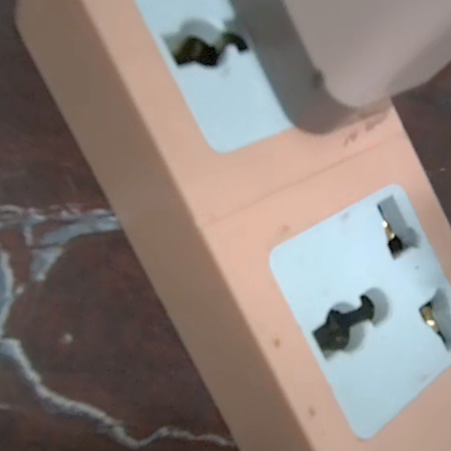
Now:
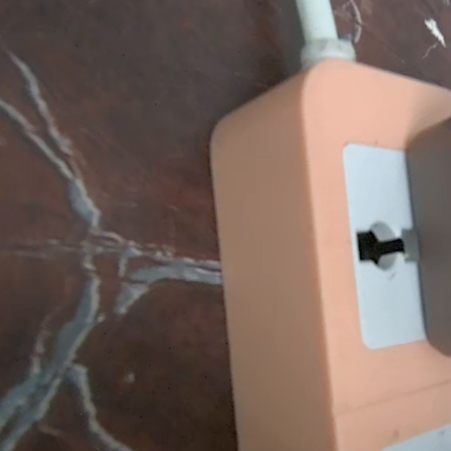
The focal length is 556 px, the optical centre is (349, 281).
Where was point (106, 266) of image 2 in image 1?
[11, 239]
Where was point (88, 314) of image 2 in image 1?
[5, 289]
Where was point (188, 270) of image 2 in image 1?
[101, 221]
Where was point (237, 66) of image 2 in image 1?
hidden
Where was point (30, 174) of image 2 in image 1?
out of view
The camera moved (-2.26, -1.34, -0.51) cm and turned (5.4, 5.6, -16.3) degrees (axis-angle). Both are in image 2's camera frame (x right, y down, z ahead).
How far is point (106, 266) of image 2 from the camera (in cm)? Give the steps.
Match in image 1: (11, 239)
Lens distortion: small
Corrected for the turn = (11, 239) rotated by (-5.4, -5.6, 16.3) degrees = (-43, 184)
Parallax in x = -43 − 106 = -149 px
Pixels from centre = -43 − 349 = -392 px
Depth = (focal length × move right − pixels from centre × move ahead) ÷ parallax = (556 × (-2.26) − (-392) × (-0.51)) ÷ (-149) = (-1256.56 − 199.92) ÷ (-149) = -1456.48 ÷ (-149) = 9.8 cm
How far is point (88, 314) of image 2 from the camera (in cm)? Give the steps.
Match in image 1: (5, 289)
Lens distortion: small
Corrected for the turn = (5, 289) rotated by (-5.4, -5.6, 16.3) degrees = (-68, 232)
Parallax in x = -68 − 88 = -156 px
Pixels from centre = -68 − 349 = -417 px
Depth = (focal length × move right − pixels from centre × move ahead) ÷ parallax = (556 × (-2.26) − (-417) × (-0.51)) ÷ (-156) = (-1256.56 − 212.67) ÷ (-156) = -1469.23 ÷ (-156) = 9.4 cm
